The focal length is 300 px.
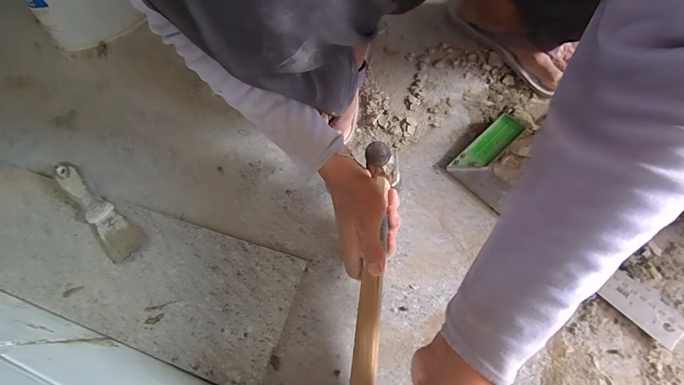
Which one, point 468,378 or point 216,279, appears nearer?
point 468,378

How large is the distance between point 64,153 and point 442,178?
566mm

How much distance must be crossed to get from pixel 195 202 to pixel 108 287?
14.1cm

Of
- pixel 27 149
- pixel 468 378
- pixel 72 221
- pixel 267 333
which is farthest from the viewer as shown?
pixel 27 149

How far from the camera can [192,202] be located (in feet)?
1.395

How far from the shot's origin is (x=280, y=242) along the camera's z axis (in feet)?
1.301

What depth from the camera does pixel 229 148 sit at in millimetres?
460

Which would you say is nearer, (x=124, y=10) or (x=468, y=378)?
(x=468, y=378)

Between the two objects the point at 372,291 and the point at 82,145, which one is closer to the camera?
the point at 372,291

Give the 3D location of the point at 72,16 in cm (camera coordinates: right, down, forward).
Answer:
(-47.1, -30.7, 52.8)

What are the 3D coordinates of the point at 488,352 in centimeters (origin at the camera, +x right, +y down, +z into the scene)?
(9.4, 10.3, 19.5)

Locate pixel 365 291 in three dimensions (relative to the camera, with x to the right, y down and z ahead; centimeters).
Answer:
(2.4, 10.2, 31.1)

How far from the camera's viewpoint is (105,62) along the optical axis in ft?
1.779

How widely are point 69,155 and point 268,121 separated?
0.366 meters

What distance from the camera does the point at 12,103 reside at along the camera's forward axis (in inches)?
19.59

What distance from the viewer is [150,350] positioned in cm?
34.2

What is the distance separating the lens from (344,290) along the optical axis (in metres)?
0.371

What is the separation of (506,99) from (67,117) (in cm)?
70.6

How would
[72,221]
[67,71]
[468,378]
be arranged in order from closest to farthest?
[468,378]
[72,221]
[67,71]

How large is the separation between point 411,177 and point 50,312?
1.551ft

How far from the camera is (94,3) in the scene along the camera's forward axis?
21.52 inches

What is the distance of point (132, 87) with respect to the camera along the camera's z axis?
513mm

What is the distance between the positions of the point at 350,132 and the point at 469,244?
22.8 centimetres
